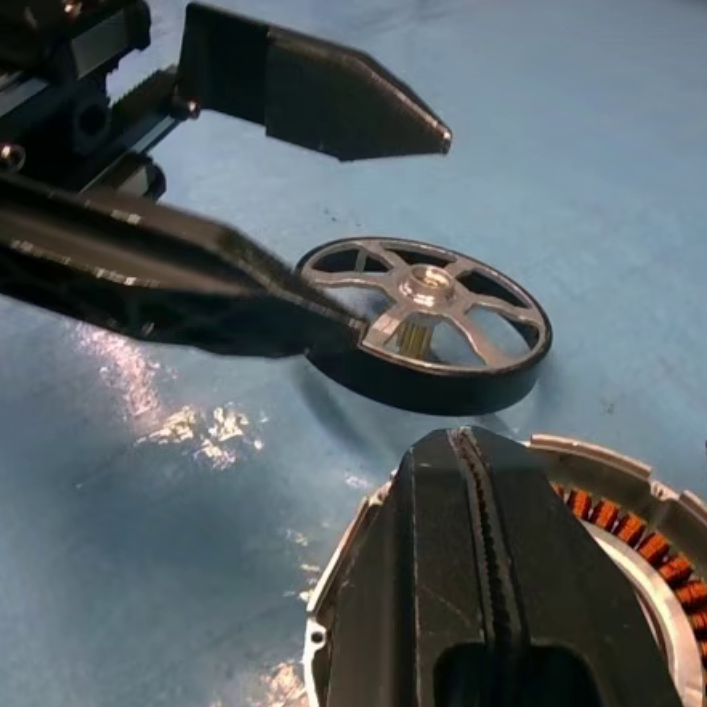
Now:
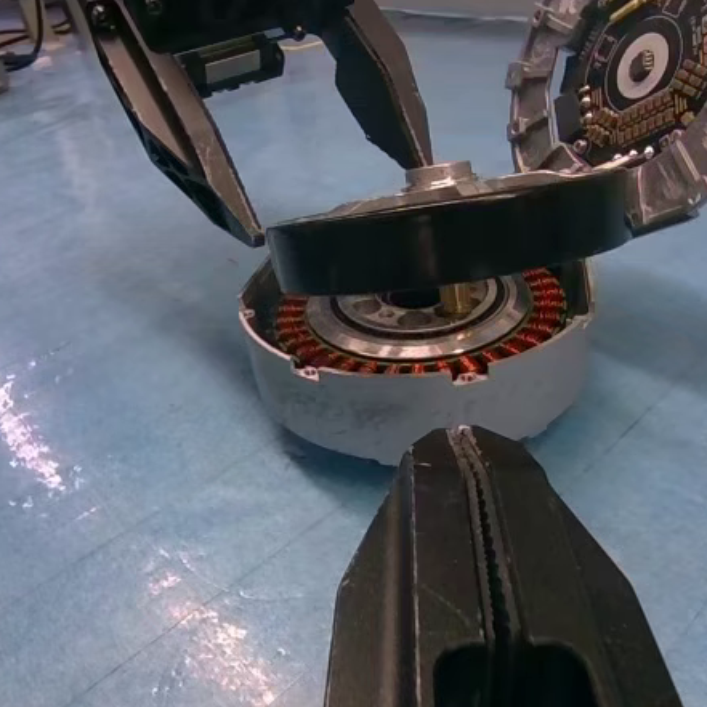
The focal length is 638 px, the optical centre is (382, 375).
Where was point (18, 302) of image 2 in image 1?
[57, 362]
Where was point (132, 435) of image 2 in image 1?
[153, 680]
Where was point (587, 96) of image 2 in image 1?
out of view
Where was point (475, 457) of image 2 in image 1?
on the gripper
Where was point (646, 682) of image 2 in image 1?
on the gripper
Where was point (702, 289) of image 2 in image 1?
out of view
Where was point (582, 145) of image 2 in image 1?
out of view
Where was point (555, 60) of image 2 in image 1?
out of view
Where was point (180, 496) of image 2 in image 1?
out of view
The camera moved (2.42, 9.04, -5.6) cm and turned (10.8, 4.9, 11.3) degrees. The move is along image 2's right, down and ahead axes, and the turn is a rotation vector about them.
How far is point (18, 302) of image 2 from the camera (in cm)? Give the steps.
Same point in image 1: (57, 362)
Lens distortion: small
Corrected for the turn = (57, 362) rotated by (-10.8, -4.9, -11.3) degrees = (-7, 560)
Disparity in y = 560 - 302 = 258 px
Pixels from centre = 560 - 375 = 185 px
Depth = (focal length × move down - pixels from centre × move ahead) / disparity = (638 × 9.04 - 185 × (-5.6)) / 258 = (5767.52 - (-1036)) / 258 = 6803.52 / 258 = 26.4 cm
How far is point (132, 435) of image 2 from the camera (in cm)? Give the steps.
Same point in image 1: (153, 680)
Lens distortion: small
Corrected for the turn = (153, 680) rotated by (-10.8, -4.9, -11.3) degrees = (144, 912)
Disparity in y = 912 - 435 = 477 px
Pixels from centre = 912 - 375 = 537 px
Depth = (focal length × move down - pixels from centre × move ahead) / disparity = (638 × 9.04 - 537 × (-5.6)) / 477 = (5767.52 - (-3007.2)) / 477 = 8774.72 / 477 = 18.4 cm
